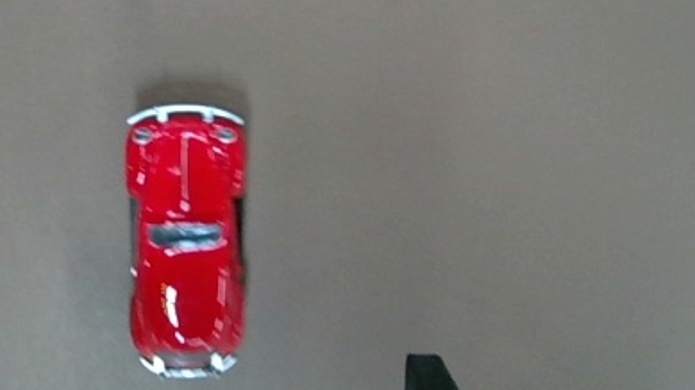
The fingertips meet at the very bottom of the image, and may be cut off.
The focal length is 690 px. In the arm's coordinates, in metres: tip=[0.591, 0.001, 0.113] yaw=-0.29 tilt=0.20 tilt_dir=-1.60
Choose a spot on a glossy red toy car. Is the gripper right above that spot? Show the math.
Glossy red toy car: pixel (184, 151)
Spot straight below the gripper: (206, 209)
Gap right in the picture: about -0.008 m
Gap up in the picture: about 0.022 m
Picture right, in the arm's axes = (cos(yaw), sin(yaw)) = (cos(-0.29), sin(-0.29)) = (0.958, -0.286)
Picture up, in the arm's axes = (-sin(yaw), cos(yaw)) = (0.286, 0.958)
Move = gap right * picture right + gap up * picture up = -0.008 * (0.958, -0.286) + 0.022 * (0.286, 0.958) = (-0.001, 0.023) m
Goal = tip + move = (0.591, 0.001) + (-0.001, 0.023) = (0.590, 0.024) m
Length of the move = sqrt((-0.001)^2 + 0.023^2) = 0.023 m
Lined up (within 0.02 m)? 0.023 >= 0.02, so no
